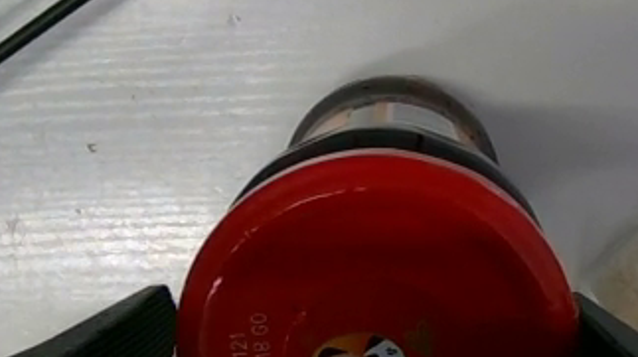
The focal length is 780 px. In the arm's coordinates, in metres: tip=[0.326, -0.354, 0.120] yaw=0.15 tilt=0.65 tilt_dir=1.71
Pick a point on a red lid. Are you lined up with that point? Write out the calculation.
Red lid: pixel (378, 314)
Going straight down, the gripper lands at: (359, 301)
Offset right in the picture ≈ 0.004 m
Offset up in the picture ≈ 0.008 m
Picture right, in the arm's axes = (cos(yaw), sin(yaw)) = (cos(0.15), sin(0.15)) = (0.989, 0.149)
Picture up, in the arm's axes = (-sin(yaw), cos(yaw)) = (-0.149, 0.989)
Move = offset right × picture right + offset up × picture up = 0.004 × (0.989, 0.149) + 0.008 × (-0.149, 0.989) = (0.003, 0.009) m
New position = tip + move = (0.326, -0.354) + (0.003, 0.009) = (0.329, -0.345) m
Length of the move = √(0.003² + 0.009²) = 0.009 m
Lined up (within 0.02 m)? 0.009 < 0.02, so yes
